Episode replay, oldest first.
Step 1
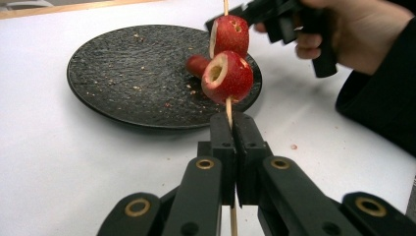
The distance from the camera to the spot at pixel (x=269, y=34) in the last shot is 0.258m.
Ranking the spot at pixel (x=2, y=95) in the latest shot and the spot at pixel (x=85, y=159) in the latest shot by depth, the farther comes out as the spot at pixel (x=2, y=95) in the latest shot.
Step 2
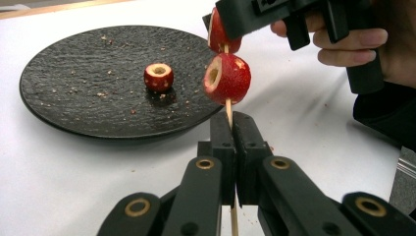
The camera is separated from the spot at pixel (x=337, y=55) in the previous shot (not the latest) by 0.241m.
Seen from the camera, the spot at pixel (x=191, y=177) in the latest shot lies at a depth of 0.065m.
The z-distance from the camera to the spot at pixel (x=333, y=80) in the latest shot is 0.298m.
